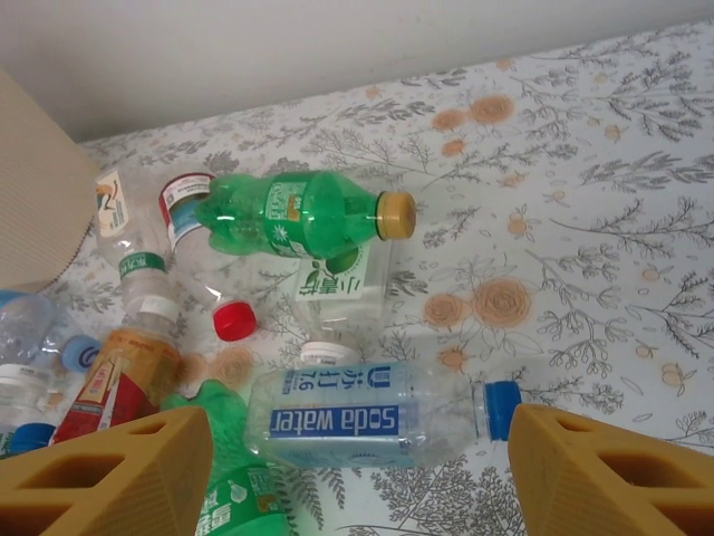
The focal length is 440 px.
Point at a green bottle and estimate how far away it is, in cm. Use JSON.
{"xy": [316, 214], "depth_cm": 28.1}
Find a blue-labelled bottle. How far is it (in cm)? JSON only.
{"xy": [399, 413], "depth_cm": 23.7}
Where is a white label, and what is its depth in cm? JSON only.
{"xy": [113, 214], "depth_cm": 41.3}
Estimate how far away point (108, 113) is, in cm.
65.6
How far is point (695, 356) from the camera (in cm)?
25.5
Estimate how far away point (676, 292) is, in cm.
27.7
